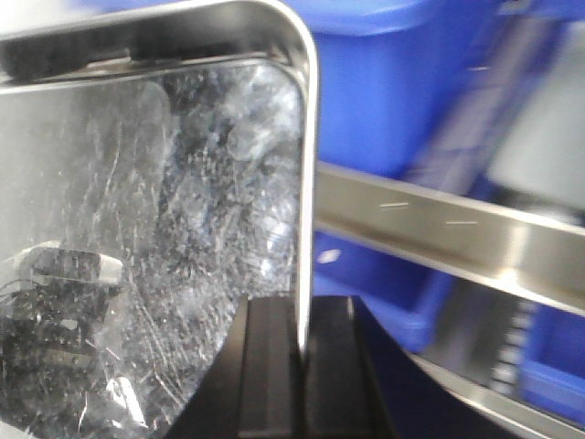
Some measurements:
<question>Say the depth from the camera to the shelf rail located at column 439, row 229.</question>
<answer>0.368 m.</answer>
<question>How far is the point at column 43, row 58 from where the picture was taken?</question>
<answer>0.215 m.</answer>
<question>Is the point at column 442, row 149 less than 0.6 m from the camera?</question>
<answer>Yes.</answer>
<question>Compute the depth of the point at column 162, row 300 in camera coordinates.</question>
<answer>0.170 m.</answer>
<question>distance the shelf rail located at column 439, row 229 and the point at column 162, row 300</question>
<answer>0.261 m.</answer>
